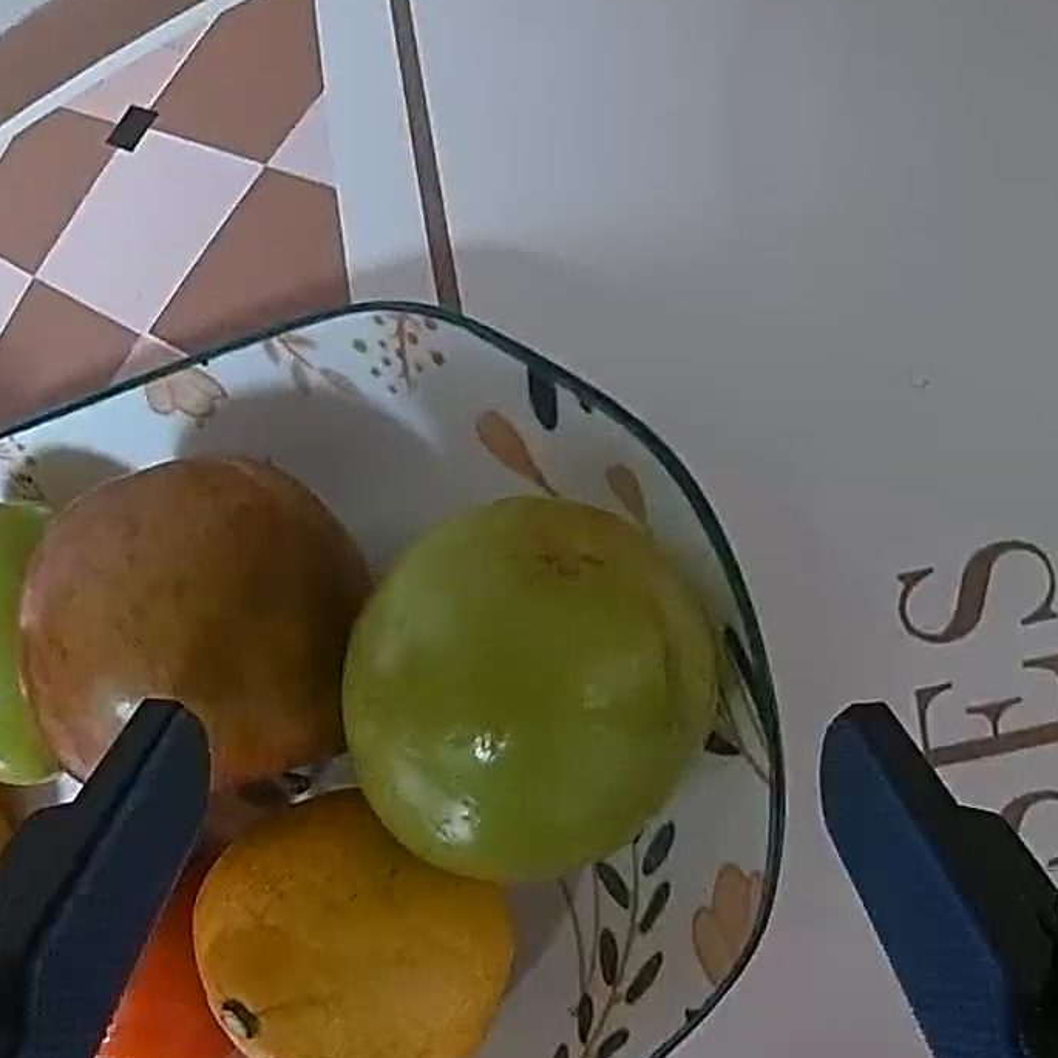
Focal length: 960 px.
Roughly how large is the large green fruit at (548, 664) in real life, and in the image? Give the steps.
Actual size ≈ 5.5 cm
Endpoints: (386, 827), (667, 546)
Apparent size = √((667 - 386)² + (827 - 546)²) = 397 px
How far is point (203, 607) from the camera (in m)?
0.136
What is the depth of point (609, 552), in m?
0.123
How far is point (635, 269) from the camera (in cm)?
17.8
